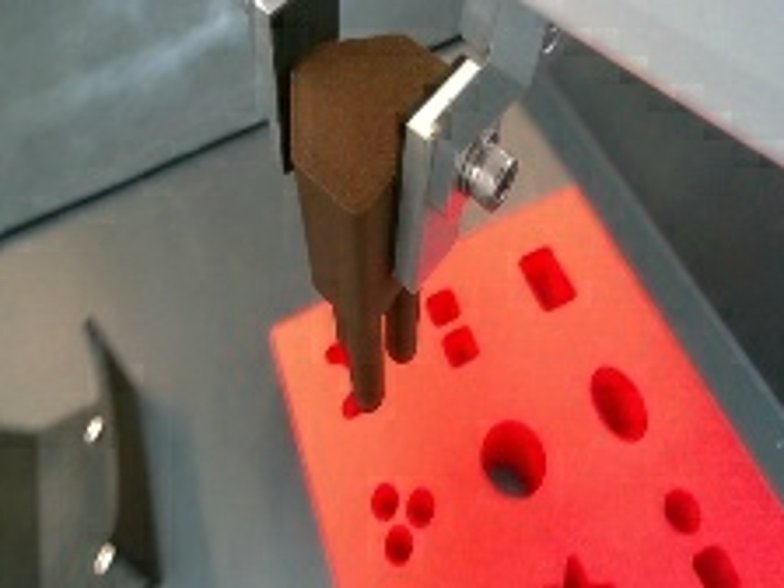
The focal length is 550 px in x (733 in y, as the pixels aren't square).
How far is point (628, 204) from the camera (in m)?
0.435
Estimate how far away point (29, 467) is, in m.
0.391
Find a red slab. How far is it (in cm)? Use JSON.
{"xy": [551, 446], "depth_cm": 31.1}
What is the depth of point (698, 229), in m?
0.387
